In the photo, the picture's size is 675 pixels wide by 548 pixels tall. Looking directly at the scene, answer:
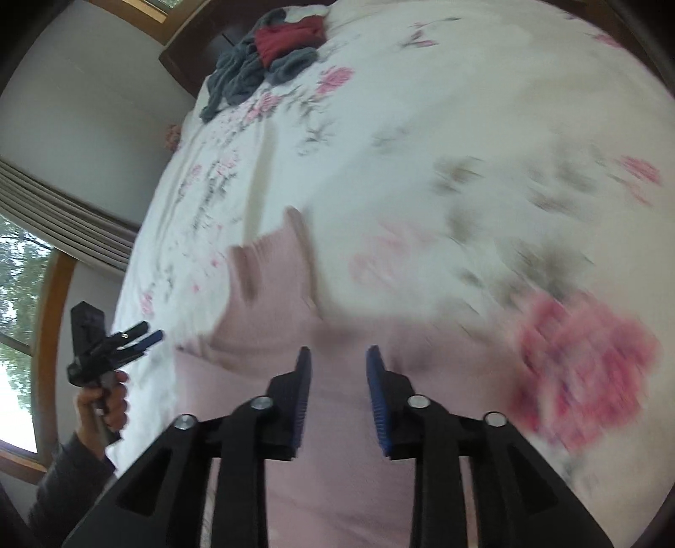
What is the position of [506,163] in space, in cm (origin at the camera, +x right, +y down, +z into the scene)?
(14.1, -10.3, 16.4)

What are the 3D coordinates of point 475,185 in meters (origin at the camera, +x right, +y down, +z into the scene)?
(0.112, -0.083, 0.179)

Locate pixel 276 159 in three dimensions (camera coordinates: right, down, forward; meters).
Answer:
(-0.109, -0.226, 0.411)

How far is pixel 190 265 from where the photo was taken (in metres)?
0.467

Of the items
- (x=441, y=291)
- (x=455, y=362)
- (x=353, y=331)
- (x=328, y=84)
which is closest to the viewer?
(x=455, y=362)

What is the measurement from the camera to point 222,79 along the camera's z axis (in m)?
0.679

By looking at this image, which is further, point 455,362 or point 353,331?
point 353,331

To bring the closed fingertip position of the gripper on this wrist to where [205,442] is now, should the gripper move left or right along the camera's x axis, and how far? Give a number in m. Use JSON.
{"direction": "left", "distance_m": 0.045}

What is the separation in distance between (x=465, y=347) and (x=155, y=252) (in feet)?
2.712

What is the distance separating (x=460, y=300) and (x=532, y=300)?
5.3cm

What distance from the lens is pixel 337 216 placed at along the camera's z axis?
270 millimetres

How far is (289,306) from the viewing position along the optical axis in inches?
10.79

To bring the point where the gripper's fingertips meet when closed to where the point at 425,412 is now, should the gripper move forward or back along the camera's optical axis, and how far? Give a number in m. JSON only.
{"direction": "back", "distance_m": 0.054}

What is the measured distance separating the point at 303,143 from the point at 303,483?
0.461m

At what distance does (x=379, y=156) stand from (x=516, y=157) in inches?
5.70

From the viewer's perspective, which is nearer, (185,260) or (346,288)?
(346,288)

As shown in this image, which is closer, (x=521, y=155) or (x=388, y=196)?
(x=521, y=155)

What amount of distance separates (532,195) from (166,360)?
1.959 ft

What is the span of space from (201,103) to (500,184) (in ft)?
4.309

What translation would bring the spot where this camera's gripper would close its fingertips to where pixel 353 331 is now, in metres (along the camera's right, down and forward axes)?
(0.012, 0.000, 0.085)

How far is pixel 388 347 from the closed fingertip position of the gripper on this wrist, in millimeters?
70

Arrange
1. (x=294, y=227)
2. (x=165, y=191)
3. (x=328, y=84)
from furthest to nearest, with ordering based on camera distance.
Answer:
(x=165, y=191), (x=328, y=84), (x=294, y=227)

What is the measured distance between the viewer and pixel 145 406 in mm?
423

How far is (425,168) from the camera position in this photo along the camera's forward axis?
213mm

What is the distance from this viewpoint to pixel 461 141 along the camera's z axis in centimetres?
19.5

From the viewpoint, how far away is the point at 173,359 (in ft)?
1.320

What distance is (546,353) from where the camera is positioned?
0.118 metres
